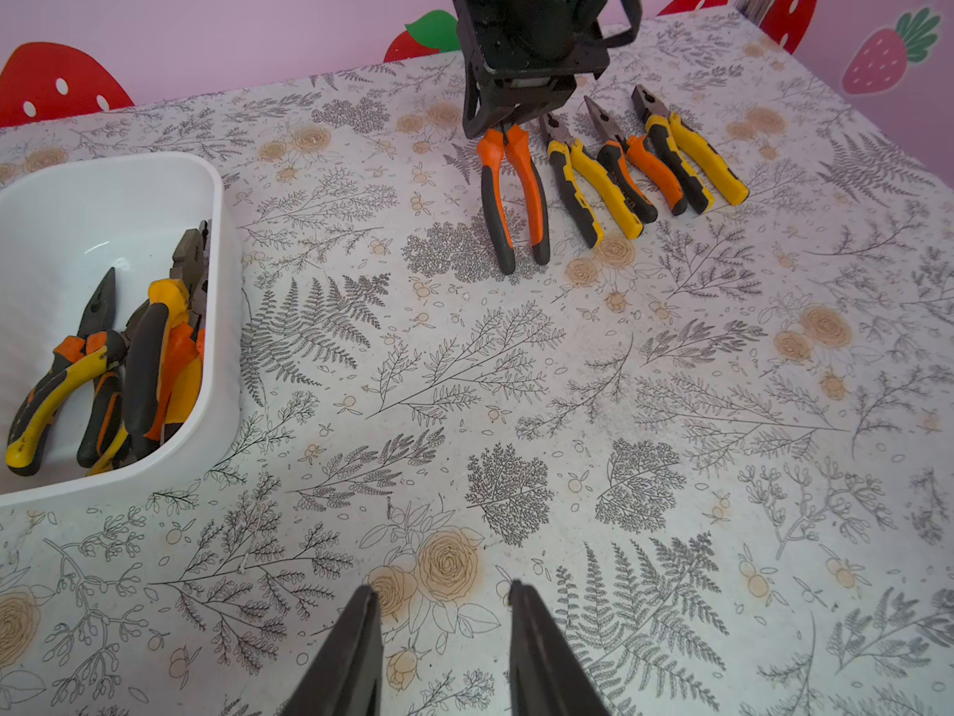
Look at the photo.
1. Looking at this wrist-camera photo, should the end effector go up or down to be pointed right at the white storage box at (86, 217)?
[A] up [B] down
[A]
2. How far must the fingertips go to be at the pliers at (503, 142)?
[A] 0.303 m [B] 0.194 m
[A]
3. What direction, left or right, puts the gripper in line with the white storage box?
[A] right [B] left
[B]
